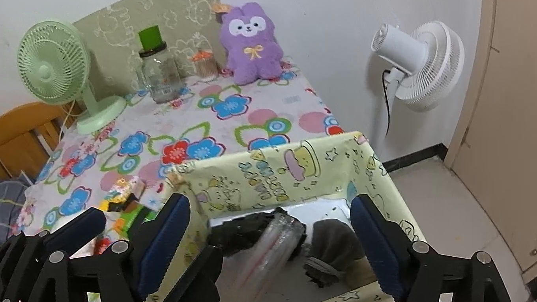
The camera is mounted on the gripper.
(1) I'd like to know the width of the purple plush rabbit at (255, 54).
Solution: 12.3 cm
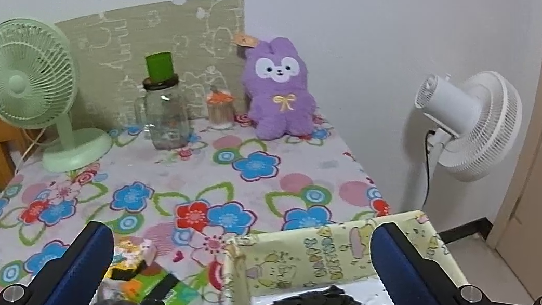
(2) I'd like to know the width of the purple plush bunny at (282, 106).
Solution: 12.0 cm
